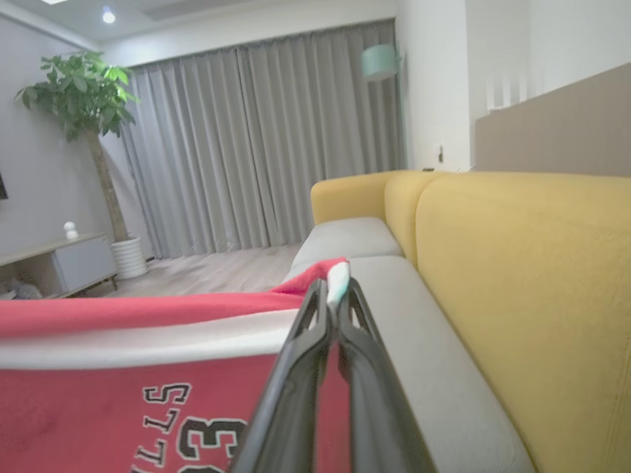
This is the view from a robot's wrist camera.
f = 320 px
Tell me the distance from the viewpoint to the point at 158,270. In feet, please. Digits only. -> 11
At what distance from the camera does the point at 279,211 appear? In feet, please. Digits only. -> 12
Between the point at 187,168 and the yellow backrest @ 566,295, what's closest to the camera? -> yellow backrest @ 566,295
